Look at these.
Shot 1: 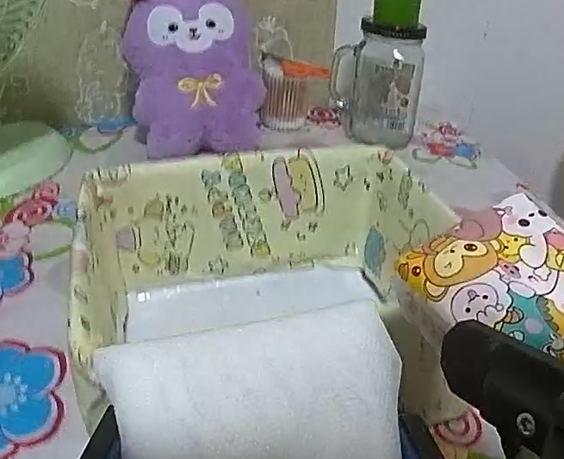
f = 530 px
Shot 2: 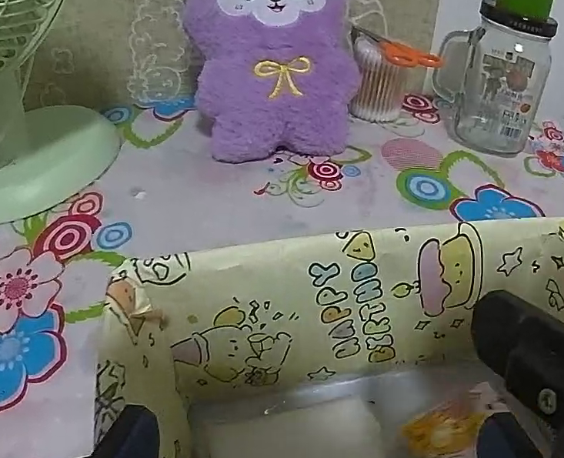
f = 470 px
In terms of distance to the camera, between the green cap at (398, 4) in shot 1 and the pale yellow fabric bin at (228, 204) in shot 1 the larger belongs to the green cap.
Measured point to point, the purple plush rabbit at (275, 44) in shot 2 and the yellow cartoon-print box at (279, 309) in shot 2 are 9.8 inches apart.
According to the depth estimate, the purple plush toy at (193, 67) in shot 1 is 20.2 inches from the camera.
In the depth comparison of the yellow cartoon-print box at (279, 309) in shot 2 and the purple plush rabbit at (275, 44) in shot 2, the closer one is the yellow cartoon-print box.
